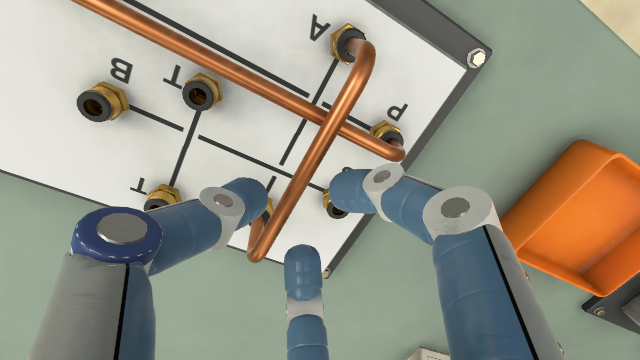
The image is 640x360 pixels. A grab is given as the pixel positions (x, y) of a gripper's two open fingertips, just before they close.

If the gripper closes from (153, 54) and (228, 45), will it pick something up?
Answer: No

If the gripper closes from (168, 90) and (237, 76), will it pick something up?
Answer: Yes

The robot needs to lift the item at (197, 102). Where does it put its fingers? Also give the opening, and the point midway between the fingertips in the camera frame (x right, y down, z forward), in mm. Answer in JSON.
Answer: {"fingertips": [[179, 57], [230, 119]], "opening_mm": 41, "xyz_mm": [-64, -51, 166]}

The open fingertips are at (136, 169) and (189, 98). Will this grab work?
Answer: No

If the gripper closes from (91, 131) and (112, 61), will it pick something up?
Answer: Yes

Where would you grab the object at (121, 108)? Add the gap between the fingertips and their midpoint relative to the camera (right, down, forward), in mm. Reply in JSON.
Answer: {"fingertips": [[82, 63], [134, 134]], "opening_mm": 42, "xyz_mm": [-118, -44, 164]}

